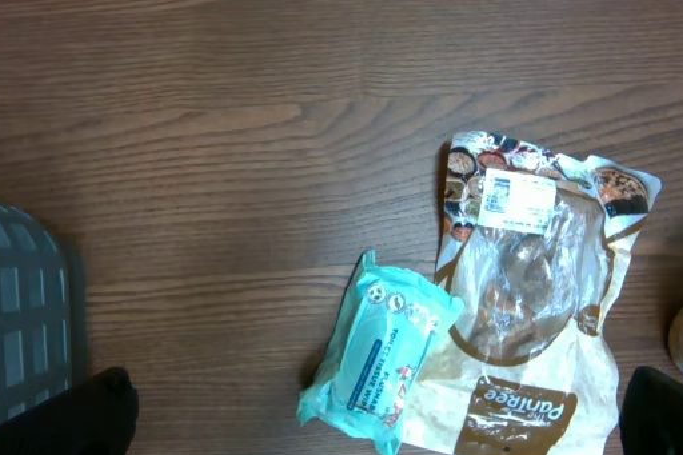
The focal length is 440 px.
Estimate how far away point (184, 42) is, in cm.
32.4
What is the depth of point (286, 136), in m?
0.323
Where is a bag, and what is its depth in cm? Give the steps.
Location: (398, 314)
Endpoints: (344, 431), (415, 273)
Size in pixels = √((415 − 344)² + (431 − 273)²) = 173 px
Physical size ≈ 11.7 cm
Depth = focal length × physical size / size in pixels = 440 × 11.7 / 173 = 29.8 cm
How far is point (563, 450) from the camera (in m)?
0.308
